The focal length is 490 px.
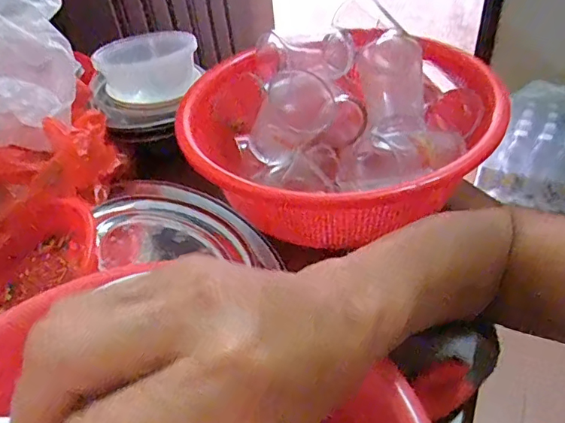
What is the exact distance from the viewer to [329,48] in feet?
1.72

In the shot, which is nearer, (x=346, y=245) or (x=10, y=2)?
(x=346, y=245)

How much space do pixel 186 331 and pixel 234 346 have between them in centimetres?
1.5

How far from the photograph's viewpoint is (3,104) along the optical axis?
44.7 cm

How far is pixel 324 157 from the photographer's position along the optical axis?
47.9cm

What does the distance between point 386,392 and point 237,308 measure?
13.2cm

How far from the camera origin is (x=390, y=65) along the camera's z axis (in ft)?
1.58

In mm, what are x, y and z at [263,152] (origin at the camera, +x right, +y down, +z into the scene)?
(-18, -56, 478)

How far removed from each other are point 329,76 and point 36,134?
0.30 m

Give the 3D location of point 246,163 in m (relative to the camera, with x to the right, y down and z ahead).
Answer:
(-0.036, -0.047, 0.496)

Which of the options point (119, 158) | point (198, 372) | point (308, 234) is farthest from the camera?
point (119, 158)

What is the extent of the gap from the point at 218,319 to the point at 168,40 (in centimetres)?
55.7

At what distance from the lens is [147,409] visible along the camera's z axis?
0.422ft

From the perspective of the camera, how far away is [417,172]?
44.3cm

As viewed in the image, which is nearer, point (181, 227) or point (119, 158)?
point (181, 227)

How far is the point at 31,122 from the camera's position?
46.2 cm

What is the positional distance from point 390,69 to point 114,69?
30.6cm

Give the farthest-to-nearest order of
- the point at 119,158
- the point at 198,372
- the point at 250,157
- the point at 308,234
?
the point at 119,158 > the point at 250,157 > the point at 308,234 > the point at 198,372

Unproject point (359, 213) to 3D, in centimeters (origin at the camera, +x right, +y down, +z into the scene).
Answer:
(6.1, 0.2, 39.3)

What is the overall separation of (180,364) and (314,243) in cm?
30.1

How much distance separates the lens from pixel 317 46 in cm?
53.3

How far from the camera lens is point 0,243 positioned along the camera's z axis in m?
0.46

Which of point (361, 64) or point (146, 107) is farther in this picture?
point (146, 107)
